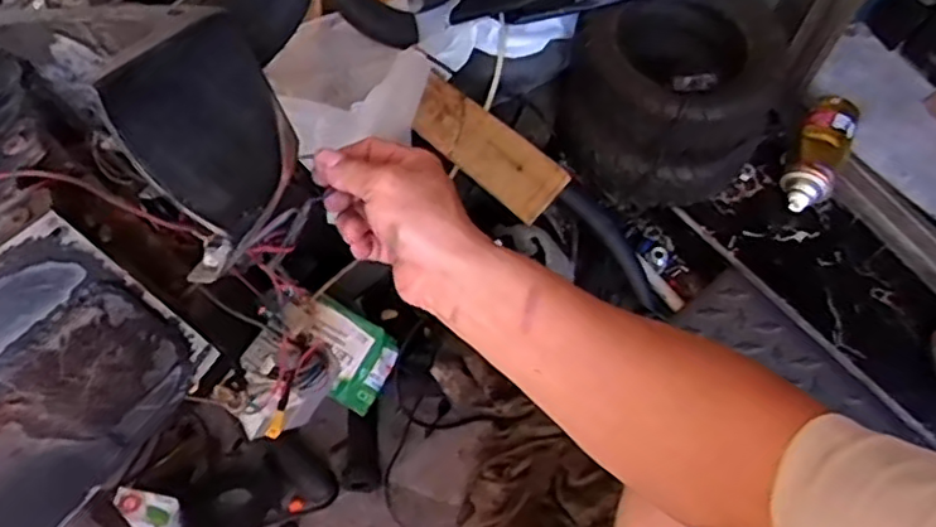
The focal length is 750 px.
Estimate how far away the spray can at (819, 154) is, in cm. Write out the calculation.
Edges: (842, 97), (796, 213)
Real span ≈ 17.1 cm
Span in pixels = √((842 − 796)² + (213 − 97)²) = 125 px
Distance from the camera = focal length × real span ÷ span in pixels = 750 × 17.1 ÷ 125 = 102.6 cm
